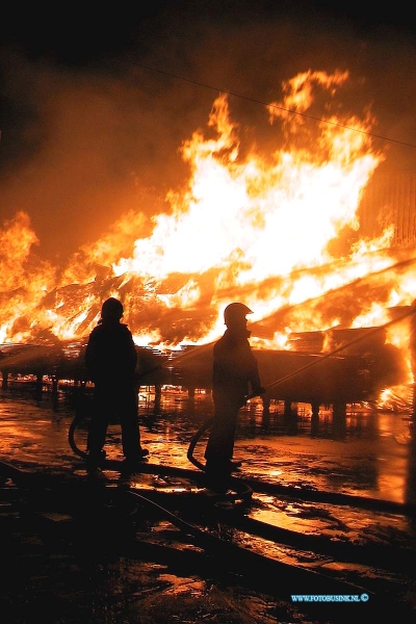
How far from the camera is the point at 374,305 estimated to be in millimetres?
22469

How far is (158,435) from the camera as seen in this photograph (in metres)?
11.5

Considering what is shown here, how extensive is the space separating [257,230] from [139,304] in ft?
18.0

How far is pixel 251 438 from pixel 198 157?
16386 millimetres

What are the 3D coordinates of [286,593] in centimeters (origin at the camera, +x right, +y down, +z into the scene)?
(47, 169, 407)

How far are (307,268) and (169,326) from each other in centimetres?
545

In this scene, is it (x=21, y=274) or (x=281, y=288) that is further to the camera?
(x=21, y=274)

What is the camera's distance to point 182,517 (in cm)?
594

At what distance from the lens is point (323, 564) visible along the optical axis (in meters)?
4.73

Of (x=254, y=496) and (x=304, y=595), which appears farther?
(x=254, y=496)

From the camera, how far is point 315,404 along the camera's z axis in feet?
46.3

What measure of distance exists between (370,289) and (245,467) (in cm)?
1567

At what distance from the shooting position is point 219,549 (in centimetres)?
458

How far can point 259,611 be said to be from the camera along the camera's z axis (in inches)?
151

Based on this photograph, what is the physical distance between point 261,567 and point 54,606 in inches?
50.5

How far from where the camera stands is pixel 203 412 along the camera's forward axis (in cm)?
1564

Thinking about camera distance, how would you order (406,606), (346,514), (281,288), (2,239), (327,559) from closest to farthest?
1. (406,606)
2. (327,559)
3. (346,514)
4. (281,288)
5. (2,239)

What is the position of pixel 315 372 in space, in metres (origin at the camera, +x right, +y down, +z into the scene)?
(2.23, 1.26, 14.05)

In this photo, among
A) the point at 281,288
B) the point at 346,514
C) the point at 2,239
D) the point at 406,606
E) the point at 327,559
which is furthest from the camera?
the point at 2,239

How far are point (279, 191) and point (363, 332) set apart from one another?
791 cm

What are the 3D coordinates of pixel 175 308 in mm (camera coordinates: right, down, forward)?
(-1248, -139, 25844)

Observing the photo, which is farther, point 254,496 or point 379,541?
point 254,496

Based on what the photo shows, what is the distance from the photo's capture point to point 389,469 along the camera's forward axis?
8656 mm
